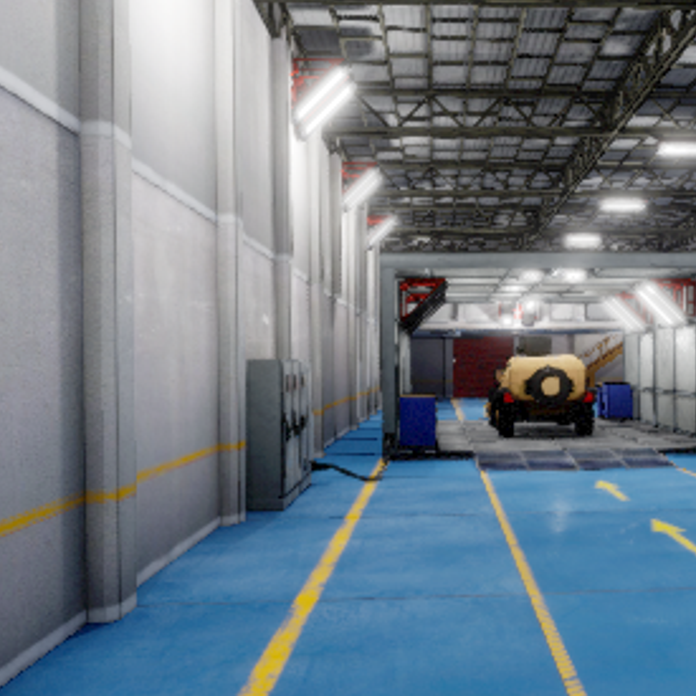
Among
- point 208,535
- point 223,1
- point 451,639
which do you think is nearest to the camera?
point 451,639

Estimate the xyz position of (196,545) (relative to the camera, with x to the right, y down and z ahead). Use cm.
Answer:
(-170, 234, 995)

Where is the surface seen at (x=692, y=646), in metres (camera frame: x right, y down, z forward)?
(2.53, 2.20, 5.54)

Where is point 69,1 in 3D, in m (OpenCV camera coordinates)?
(-2.14, -2.76, 7.03)

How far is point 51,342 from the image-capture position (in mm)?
6600

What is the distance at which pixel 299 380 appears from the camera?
13554 mm

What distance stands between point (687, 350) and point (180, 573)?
1547 centimetres

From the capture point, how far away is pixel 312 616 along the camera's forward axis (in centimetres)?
689

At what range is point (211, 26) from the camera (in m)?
11.2

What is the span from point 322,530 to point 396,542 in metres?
1.30

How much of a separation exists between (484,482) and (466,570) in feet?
20.4

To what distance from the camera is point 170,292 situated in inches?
368

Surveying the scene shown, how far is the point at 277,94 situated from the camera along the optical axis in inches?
598

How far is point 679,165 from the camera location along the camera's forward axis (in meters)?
27.4

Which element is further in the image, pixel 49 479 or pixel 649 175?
pixel 649 175

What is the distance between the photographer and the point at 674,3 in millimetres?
12772

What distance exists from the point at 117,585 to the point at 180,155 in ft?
16.3

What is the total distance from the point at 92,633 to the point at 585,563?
15.2 ft

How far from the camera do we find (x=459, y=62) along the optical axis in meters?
18.9

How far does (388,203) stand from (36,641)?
30.6m

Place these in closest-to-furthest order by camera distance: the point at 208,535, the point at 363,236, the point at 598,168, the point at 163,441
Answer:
the point at 163,441, the point at 208,535, the point at 598,168, the point at 363,236

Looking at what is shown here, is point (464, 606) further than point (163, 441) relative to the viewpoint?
No
